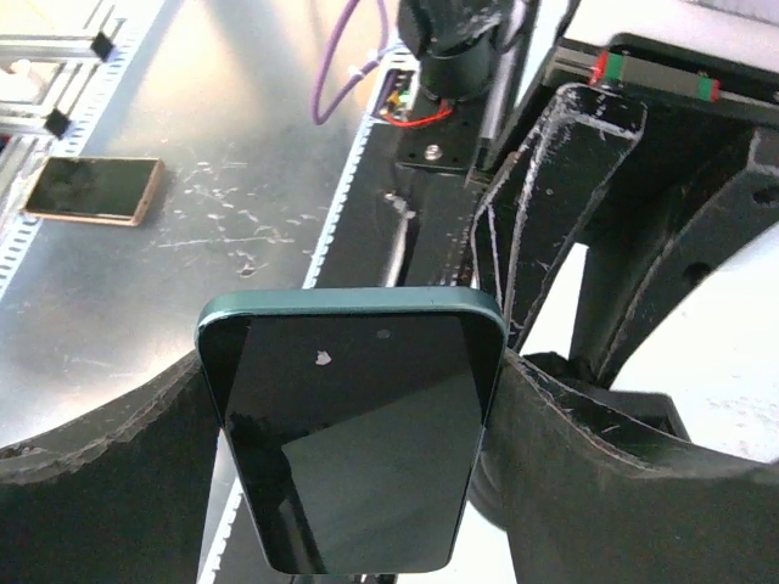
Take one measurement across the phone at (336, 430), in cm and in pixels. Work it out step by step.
Physical size ≈ 6.7 cm
Edges: (224, 430), (482, 430)
Size in pixels = 482 - 224 = 258 px
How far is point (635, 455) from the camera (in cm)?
7.2
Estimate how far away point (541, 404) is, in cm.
10.0
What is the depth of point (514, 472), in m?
0.116
